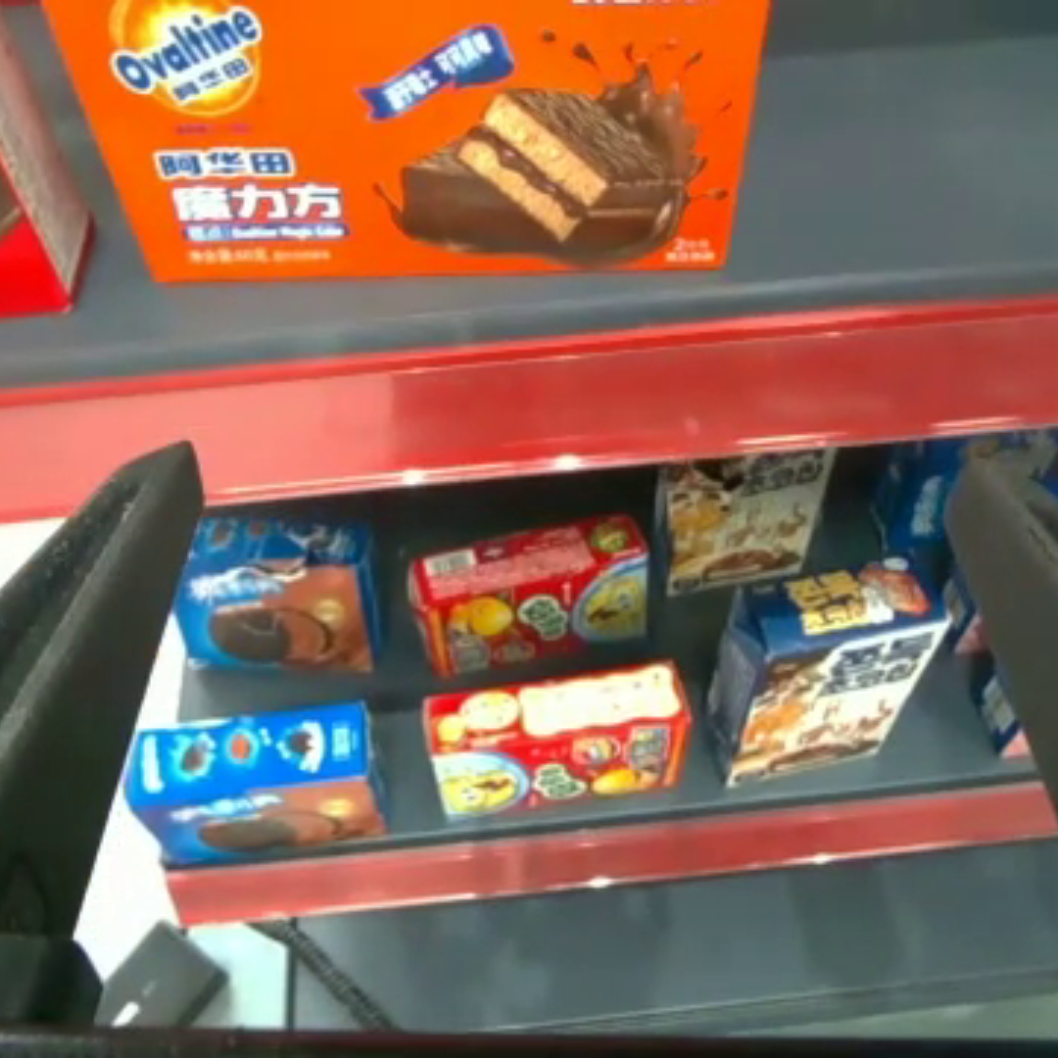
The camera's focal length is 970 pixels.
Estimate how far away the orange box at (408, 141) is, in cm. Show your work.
Physical size ≈ 16.8 cm
Opposite edges: (98, 141), (745, 141)
Size in the image = 745 - 98 = 647 px
Depth = focal length × physical size / size in the image = 970 × 16.8 / 647 = 25.2 cm
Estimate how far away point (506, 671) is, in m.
0.656
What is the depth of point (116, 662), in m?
0.101
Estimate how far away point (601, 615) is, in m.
0.628
